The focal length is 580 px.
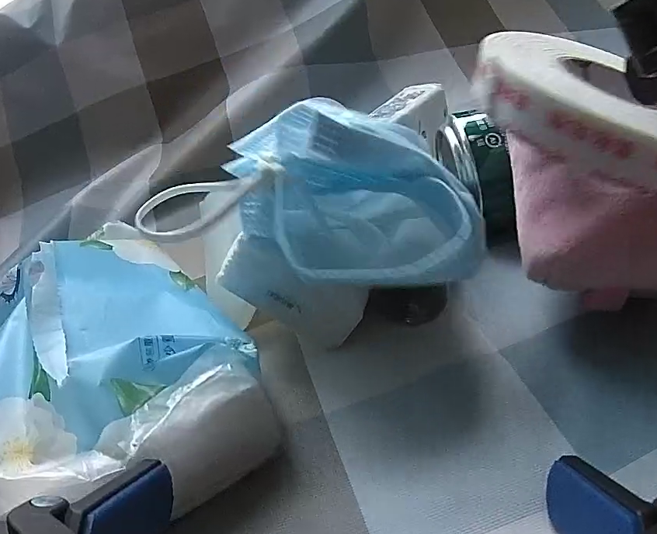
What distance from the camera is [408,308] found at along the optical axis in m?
0.21

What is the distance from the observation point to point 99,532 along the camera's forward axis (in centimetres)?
9.9

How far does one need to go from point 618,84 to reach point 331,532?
0.508ft

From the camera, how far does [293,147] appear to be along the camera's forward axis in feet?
0.57

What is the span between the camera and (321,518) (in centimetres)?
14.6

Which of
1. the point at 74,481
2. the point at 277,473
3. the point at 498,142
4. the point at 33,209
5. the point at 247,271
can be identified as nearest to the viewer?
the point at 74,481

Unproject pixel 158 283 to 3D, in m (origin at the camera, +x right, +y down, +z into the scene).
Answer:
(-0.063, 0.005, 0.208)

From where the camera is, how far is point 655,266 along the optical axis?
0.543ft

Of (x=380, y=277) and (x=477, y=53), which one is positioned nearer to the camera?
(x=380, y=277)

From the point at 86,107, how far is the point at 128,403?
0.35m

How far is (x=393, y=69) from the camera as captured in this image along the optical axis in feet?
1.40

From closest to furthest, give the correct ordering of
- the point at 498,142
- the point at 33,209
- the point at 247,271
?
1. the point at 247,271
2. the point at 498,142
3. the point at 33,209

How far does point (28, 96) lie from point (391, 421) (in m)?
0.41

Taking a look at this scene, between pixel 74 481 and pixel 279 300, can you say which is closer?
pixel 74 481

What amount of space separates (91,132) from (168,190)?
0.12 metres

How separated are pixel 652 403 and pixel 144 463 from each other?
0.14m

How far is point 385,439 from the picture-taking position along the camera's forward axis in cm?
16.5

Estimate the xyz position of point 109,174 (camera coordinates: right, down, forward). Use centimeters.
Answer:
(-15.7, -6.9, 39.3)

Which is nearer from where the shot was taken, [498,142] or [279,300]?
[279,300]

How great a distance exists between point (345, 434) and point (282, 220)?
0.221ft

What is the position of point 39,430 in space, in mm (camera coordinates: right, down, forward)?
(-81, 43, 143)

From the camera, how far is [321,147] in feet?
0.57

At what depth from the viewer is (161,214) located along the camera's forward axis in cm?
36.4
